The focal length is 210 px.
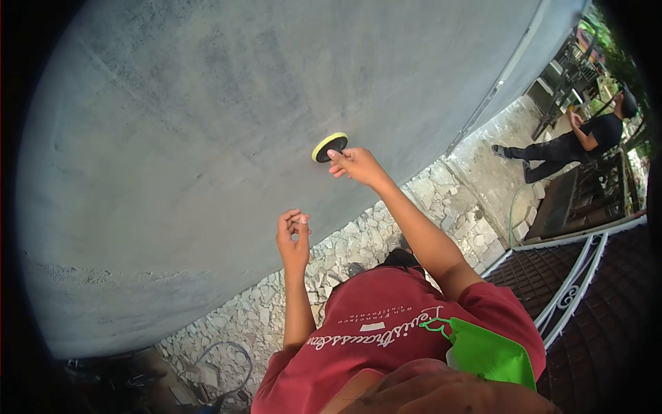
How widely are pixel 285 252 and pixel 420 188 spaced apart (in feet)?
4.734

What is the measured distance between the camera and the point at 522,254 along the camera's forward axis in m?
1.182

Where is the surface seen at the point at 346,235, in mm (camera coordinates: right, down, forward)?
(42, 223, 1553)

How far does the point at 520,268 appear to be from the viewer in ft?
3.375

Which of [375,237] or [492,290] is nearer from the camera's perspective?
[492,290]

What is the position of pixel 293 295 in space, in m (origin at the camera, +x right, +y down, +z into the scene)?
(-0.104, 0.203, 0.436)

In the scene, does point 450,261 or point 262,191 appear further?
point 262,191

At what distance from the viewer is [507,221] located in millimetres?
1466

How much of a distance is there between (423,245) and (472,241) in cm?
145.9

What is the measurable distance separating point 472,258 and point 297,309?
1.626m

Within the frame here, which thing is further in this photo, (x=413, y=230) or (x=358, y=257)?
(x=358, y=257)

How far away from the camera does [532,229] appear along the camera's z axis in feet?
4.383

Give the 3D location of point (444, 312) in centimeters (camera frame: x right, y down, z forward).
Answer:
(15.0, 15.5, 25.2)

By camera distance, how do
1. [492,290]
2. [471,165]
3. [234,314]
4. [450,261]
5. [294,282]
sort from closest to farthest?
[492,290], [450,261], [294,282], [234,314], [471,165]

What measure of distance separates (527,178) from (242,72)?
2.428m

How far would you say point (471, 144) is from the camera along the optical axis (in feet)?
5.357

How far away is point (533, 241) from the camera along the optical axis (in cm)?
122.7

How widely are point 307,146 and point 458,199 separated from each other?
5.078 ft

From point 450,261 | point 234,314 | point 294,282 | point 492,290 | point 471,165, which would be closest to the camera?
point 492,290

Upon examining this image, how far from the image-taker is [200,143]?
0.245 meters

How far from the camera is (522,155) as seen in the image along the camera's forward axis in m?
1.493

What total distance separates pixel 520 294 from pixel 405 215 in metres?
1.035

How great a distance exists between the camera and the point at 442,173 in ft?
5.339
